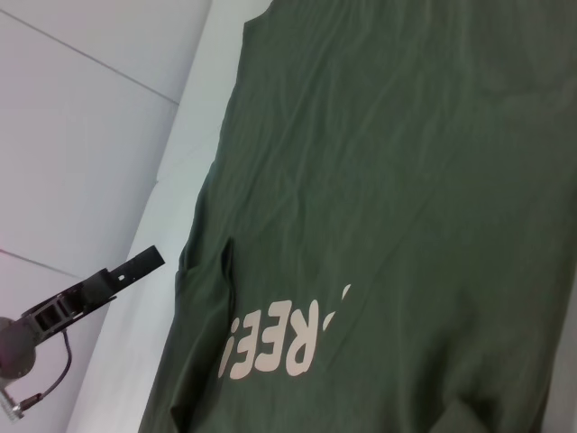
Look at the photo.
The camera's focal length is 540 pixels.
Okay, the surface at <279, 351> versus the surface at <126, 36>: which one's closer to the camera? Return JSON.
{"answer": "surface at <279, 351>"}

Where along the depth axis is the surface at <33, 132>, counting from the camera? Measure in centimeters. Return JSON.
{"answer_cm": 95.6}

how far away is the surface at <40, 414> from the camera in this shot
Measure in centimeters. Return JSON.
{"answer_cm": 88.1}

